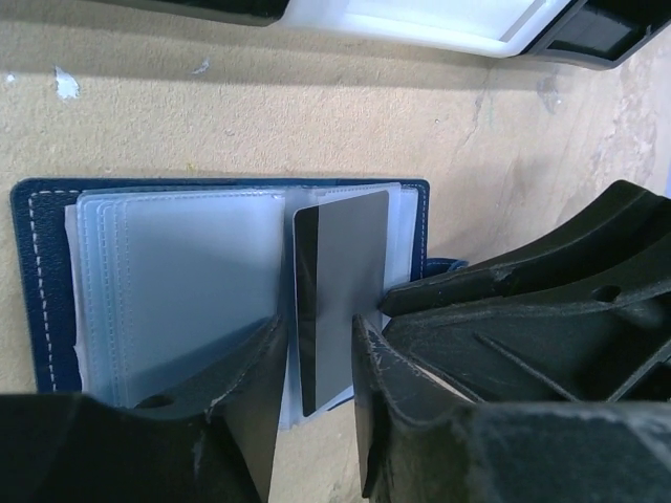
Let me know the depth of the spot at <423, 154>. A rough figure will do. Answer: Seen from the camera, the spot at <423, 154> lies at a depth of 20 cm.
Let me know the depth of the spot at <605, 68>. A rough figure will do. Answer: Seen from the camera, the spot at <605, 68> lies at a depth of 24 cm.
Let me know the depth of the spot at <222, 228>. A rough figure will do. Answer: Seen from the camera, the spot at <222, 228> lies at a depth of 13 cm.
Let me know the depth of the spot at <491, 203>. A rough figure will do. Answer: Seen from the camera, the spot at <491, 203> lies at a depth of 25 cm.
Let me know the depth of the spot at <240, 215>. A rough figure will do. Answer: Seen from the camera, the spot at <240, 215> lies at a depth of 13 cm.
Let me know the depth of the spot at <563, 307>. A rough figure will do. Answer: Seen from the camera, the spot at <563, 307> lies at a depth of 14 cm.
